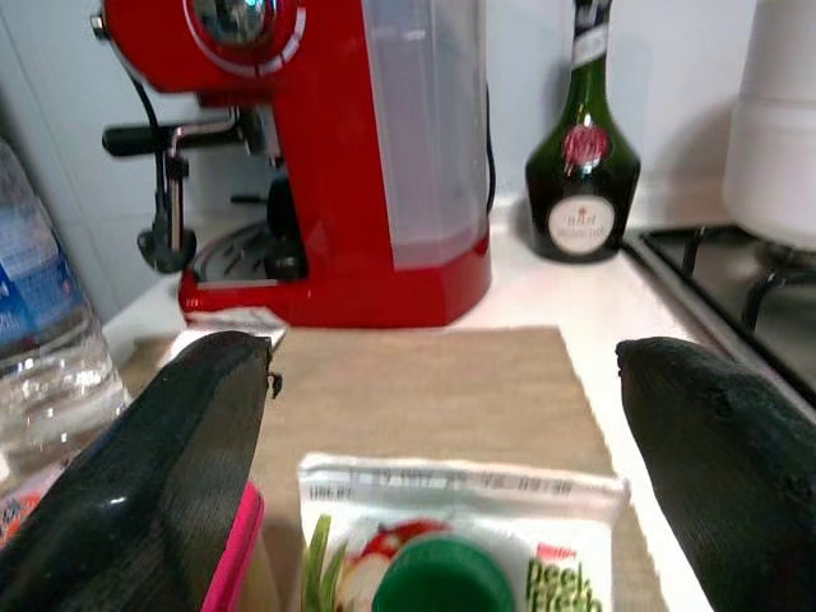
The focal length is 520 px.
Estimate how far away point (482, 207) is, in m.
0.398
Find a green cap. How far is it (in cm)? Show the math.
Location: (440, 579)
Edges: (385, 574), (505, 574)
Apparent size = 505 - 385 = 120 px
Physical size ≈ 2.5 cm
Depth = focal length · physical size / apparent size = 520 · 2.5 / 120 = 10.8 cm
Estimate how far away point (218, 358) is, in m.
0.080
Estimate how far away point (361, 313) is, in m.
0.389
